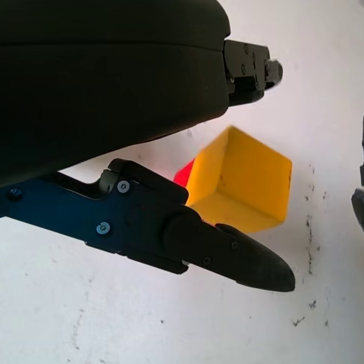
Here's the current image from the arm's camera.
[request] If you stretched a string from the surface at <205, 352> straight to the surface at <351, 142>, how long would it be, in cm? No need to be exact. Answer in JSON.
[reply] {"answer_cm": 34}
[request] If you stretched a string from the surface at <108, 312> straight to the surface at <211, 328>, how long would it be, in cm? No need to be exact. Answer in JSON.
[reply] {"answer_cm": 9}
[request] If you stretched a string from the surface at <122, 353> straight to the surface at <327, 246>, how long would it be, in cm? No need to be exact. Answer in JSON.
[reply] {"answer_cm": 24}
